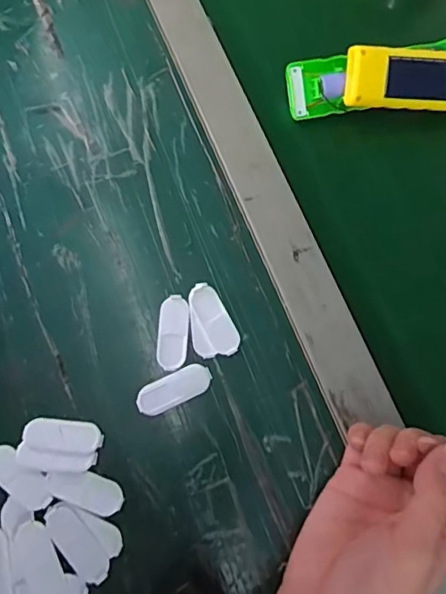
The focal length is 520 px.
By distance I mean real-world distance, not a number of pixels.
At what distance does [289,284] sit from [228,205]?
0.245 ft

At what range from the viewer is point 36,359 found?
1.189 ft

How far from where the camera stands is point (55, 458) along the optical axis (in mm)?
345

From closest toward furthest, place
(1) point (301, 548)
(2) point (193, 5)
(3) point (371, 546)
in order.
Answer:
(3) point (371, 546)
(1) point (301, 548)
(2) point (193, 5)

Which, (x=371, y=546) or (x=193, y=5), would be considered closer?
(x=371, y=546)

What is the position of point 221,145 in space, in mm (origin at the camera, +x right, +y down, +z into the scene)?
(-2, -118, 396)

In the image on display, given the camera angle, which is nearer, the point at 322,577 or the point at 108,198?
the point at 322,577

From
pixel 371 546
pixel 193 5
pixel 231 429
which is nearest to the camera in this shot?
pixel 371 546

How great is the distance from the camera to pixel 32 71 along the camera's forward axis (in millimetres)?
409

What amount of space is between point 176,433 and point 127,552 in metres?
0.075

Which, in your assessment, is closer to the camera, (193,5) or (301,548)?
(301,548)

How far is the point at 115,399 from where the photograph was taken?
1.164 feet

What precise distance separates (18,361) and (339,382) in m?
0.217

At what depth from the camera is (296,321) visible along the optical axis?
1.189 feet

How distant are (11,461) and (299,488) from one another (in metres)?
0.184

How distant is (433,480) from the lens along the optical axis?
0.274 metres

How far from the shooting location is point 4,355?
0.365m

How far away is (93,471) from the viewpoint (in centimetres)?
34.8

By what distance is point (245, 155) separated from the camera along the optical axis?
391 millimetres

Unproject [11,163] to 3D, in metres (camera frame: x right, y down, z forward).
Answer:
(-0.161, -0.102, 0.392)

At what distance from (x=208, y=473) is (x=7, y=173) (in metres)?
0.262

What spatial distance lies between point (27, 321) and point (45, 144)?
13.7 centimetres

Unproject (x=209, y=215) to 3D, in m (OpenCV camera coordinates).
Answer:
(-0.010, -0.060, 0.380)
